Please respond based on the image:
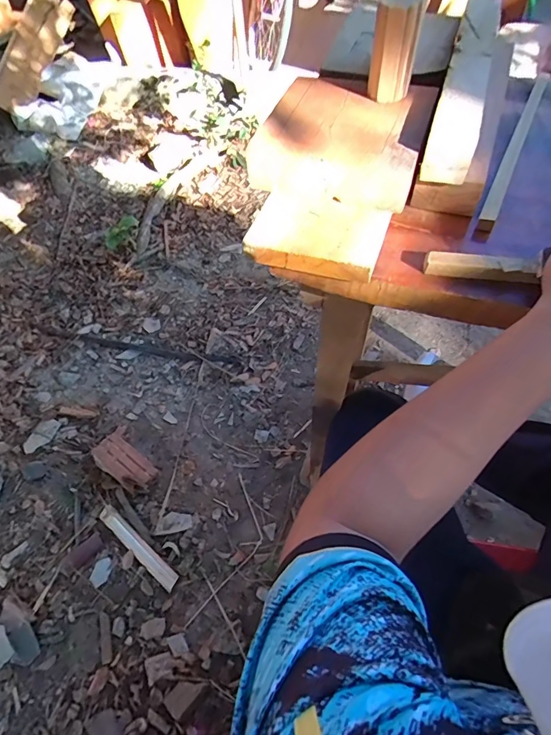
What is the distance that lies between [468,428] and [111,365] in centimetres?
133.1

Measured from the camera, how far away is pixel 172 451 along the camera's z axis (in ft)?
4.037

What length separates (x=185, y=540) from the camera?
1.079 meters

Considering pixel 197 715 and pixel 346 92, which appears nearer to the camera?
pixel 346 92

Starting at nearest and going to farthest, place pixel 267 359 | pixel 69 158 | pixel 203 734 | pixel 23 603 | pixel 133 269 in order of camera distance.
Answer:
pixel 203 734
pixel 23 603
pixel 267 359
pixel 133 269
pixel 69 158

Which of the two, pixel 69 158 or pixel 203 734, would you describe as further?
pixel 69 158

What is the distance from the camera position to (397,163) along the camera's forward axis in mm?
358

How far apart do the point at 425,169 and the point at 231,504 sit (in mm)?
975

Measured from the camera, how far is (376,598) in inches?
9.06

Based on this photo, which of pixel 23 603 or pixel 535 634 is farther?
pixel 23 603

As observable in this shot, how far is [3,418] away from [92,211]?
105.9 cm

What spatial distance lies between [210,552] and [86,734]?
0.421 metres

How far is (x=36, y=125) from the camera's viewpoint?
89.02 inches

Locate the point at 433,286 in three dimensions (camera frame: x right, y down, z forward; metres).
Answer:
(0.130, -0.066, 0.348)

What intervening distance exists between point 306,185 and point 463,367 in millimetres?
209

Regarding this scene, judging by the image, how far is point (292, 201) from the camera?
0.386 meters

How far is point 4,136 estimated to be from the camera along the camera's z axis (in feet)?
7.470

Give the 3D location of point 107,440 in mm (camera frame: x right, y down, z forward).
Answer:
(-470, 206, 1180)

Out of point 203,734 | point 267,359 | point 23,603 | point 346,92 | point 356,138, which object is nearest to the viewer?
point 356,138

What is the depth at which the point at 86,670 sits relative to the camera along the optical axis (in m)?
0.943

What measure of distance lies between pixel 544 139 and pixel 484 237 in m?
0.162

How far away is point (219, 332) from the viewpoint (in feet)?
4.774

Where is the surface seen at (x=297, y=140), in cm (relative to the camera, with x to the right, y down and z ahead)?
(2.0, -20.5, 38.3)
